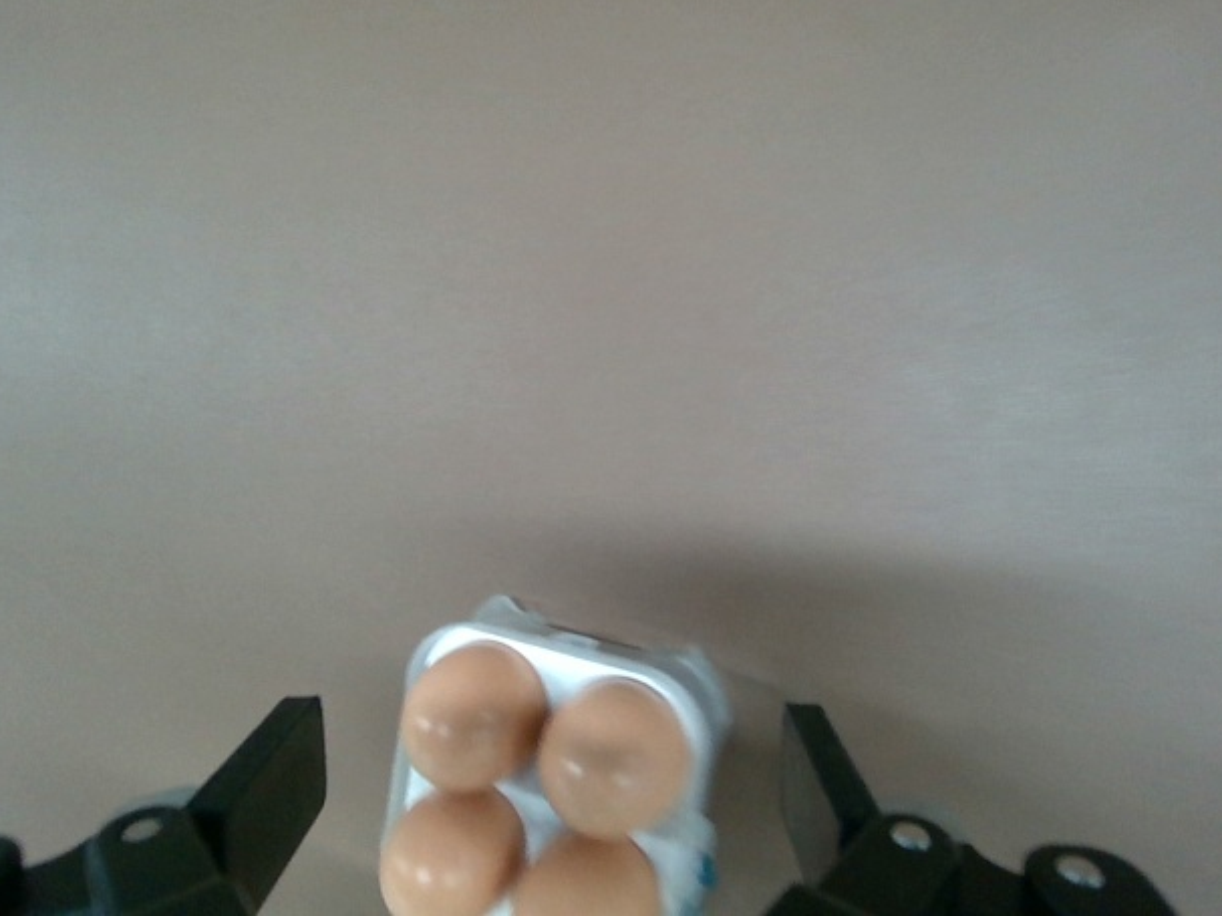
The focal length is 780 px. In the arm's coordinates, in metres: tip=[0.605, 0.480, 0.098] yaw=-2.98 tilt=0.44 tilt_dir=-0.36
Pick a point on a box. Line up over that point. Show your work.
Box: pixel (550, 766)
Going straight down, the gripper lands at: (648, 667)
Offset right in the picture ≈ -0.016 m
Offset up in the picture ≈ -0.020 m
Picture right, in the arm's axes = (cos(yaw), sin(yaw)) = (cos(-2.98), sin(-2.98)) = (-0.987, -0.161)
Picture up, in the arm's axes = (-sin(yaw), cos(yaw)) = (0.161, -0.987)
Move = offset right × picture right + offset up × picture up = -0.016 × (-0.987, -0.161) + (-0.020) × (0.161, -0.987) = (0.013, 0.022) m
Goal = tip + move = (0.605, 0.480) + (0.013, 0.022) = (0.618, 0.502) m
Length of the move = √(0.013² + 0.022²) = 0.026 m
Lined up already (within 0.02 m)? 0.026 ≥ 0.02, so no
